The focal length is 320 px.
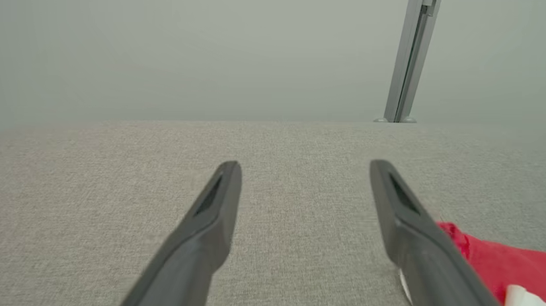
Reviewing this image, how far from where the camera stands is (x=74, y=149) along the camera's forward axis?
14.24 inches

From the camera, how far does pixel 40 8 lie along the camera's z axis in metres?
0.621

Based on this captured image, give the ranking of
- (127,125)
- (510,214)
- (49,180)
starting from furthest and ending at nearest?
(127,125), (49,180), (510,214)

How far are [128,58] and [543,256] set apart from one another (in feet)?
2.351

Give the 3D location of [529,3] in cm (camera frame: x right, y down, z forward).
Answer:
(54.1, -31.9, 60.2)

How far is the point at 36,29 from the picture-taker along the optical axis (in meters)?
0.640

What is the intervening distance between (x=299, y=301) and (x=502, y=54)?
2.465 feet

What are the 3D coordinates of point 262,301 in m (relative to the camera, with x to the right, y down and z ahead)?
(-0.006, 0.089, 0.196)

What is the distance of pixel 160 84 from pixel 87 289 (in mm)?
552

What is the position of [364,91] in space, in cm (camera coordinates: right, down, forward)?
(20.7, -13.8, 70.6)

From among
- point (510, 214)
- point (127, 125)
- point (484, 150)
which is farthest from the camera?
point (127, 125)

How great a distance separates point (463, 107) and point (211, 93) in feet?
1.941

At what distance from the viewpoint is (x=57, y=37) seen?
0.649 m

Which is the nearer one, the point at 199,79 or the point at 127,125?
the point at 127,125

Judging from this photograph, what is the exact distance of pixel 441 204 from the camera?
0.866ft

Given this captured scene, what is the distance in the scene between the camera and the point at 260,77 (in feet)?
2.267

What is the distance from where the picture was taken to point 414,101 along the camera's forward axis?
0.727m

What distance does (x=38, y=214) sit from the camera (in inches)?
10.59

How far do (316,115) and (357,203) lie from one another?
48.6 cm

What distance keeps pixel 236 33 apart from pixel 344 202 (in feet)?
1.597

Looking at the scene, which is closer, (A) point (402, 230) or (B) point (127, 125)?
(A) point (402, 230)

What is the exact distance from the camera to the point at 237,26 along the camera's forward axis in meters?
0.639

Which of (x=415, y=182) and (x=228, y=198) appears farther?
(x=415, y=182)
